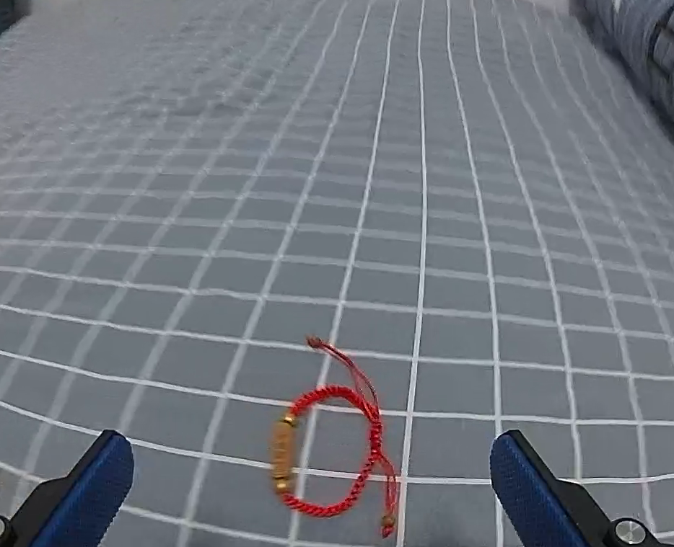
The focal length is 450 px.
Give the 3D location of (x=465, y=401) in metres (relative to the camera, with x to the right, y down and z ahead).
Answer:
(0.071, 0.069, 0.229)

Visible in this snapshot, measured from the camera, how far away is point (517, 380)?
23.8cm

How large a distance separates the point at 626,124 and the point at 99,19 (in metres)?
1.029

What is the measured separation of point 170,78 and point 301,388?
0.528 meters

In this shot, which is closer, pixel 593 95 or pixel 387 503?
pixel 387 503

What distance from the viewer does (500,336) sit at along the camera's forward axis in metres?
0.262

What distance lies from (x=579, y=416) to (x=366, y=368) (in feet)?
0.425

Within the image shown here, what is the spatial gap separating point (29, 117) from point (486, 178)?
0.616m

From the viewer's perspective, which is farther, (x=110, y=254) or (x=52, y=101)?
(x=52, y=101)

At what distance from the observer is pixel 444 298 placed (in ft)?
0.930

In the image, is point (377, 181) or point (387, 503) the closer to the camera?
point (387, 503)

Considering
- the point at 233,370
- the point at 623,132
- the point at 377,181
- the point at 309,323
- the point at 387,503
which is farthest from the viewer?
the point at 623,132

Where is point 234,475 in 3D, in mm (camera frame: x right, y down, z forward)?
(-49, 97, 194)

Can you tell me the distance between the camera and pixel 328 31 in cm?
67.7

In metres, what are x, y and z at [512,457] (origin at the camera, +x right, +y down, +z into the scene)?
(0.045, 0.046, 0.099)

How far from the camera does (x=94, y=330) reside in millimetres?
253

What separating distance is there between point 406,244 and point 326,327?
99 millimetres

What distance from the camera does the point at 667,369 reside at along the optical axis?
9.49 inches

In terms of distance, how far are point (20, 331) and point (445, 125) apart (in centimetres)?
46.2

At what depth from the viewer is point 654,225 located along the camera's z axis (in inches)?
14.54

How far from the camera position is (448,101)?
0.524 metres

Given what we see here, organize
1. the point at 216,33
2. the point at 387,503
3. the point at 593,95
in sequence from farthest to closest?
1. the point at 216,33
2. the point at 593,95
3. the point at 387,503

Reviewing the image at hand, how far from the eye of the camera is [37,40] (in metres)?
0.731
